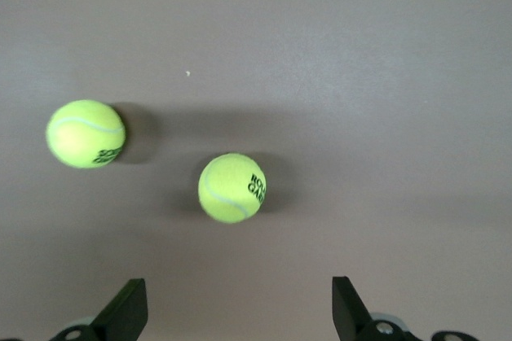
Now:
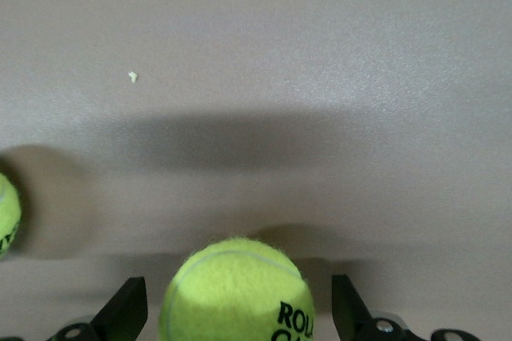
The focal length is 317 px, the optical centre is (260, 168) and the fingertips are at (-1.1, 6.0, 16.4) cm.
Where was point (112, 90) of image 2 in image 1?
[176, 79]
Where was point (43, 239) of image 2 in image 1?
[131, 153]
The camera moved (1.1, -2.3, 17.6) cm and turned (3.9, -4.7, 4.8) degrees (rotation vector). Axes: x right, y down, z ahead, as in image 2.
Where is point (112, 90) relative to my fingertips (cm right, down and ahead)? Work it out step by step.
Same point in image 1: (176, 79)
Lens distortion: small
With the camera's turn undone = (176, 79) rotated by (-3.9, 4.7, -4.8) degrees = (198, 109)
Shift in x = 198 - 112 = 86 px
Pixels from centre = 198 - 260 = -62 px
Depth = (focal length * move right - pixels from centre * move ahead) / shift = (317 * 1.1 - (-62) * 17.6) / 86 = (348.7 - (-1091.2)) / 86 = 1439.9 / 86 = 16.7 cm
Right of the camera = (x - centre x) * depth / focal length = (112 - 260) * 16.7 / 317 = -7.8 cm
Down from the camera = (y - centre y) * depth / focal length = (90 - 168) * 16.7 / 317 = -4.1 cm
Offset = (right, down, depth) - fingertips = (-7.8, -4.1, 16.7) - (-1.1, 6.0, 16.4) = (-6.7, -10.1, 0.3) cm
Between the fingers? no
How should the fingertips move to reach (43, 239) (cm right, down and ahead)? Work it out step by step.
Same point in image 1: (131, 153)
Lens distortion: small
With the camera's turn undone = (131, 153) rotated by (-3.9, 4.7, -4.8) degrees = (160, 184)
Shift in x = 160 - 43 = 117 px
Pixels from centre = 160 - 260 = -100 px
Depth = (focal length * move right - pixels from centre * move ahead) / shift = (317 * 1.1 - (-100) * 17.6) / 117 = (348.7 - (-1760)) / 117 = 2108.7 / 117 = 18.0 cm
Right of the camera ~ -12.5 cm
Down from the camera ~ 4.1 cm
Offset = (right, down, depth) - fingertips = (-12.5, 4.1, 18.0) - (-1.1, 6.0, 16.4) = (-11.4, -1.9, 1.6) cm
Between the fingers? no
